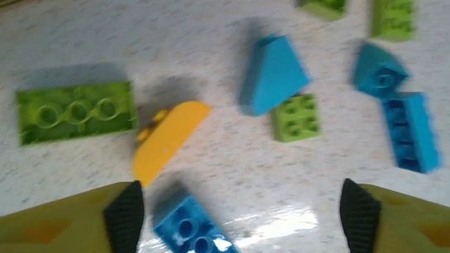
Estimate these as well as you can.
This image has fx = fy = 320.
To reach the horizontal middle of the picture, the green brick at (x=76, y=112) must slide right.
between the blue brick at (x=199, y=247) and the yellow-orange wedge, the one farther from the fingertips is the blue brick.
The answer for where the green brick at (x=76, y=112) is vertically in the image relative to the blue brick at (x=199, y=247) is up.
